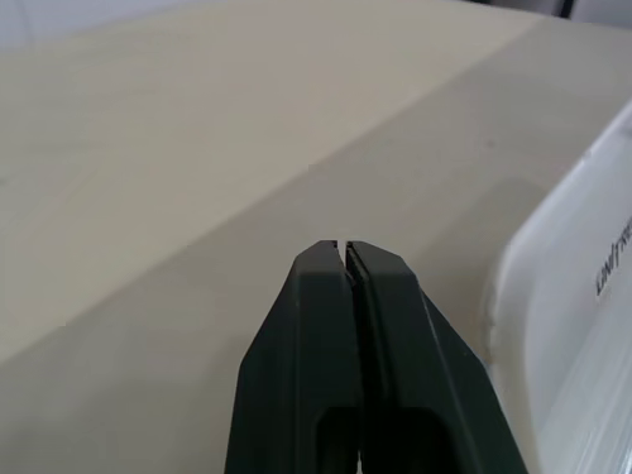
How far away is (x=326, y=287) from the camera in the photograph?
2.91 inches

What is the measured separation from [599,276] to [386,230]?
0.110 meters

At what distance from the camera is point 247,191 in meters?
0.284

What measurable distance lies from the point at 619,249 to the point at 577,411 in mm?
58

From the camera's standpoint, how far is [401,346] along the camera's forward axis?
0.065m

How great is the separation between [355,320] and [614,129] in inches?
4.94

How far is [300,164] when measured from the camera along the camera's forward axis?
30.8 cm

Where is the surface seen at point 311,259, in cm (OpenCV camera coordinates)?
(-0.1, 0.4, 8.4)

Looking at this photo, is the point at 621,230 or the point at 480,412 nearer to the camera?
the point at 480,412

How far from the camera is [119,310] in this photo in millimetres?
210

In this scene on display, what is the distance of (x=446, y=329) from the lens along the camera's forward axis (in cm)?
7.0

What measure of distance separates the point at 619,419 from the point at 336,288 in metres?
0.146

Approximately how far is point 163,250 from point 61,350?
6.7 cm

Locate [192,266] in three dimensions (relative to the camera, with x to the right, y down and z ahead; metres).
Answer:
(-0.058, 0.014, 0.234)

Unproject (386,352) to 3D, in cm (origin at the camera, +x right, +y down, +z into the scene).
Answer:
(0.9, 1.5, 6.5)

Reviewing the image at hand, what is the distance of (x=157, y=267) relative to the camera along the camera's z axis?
0.233 m

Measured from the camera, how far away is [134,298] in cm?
21.6

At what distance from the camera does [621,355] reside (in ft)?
0.585
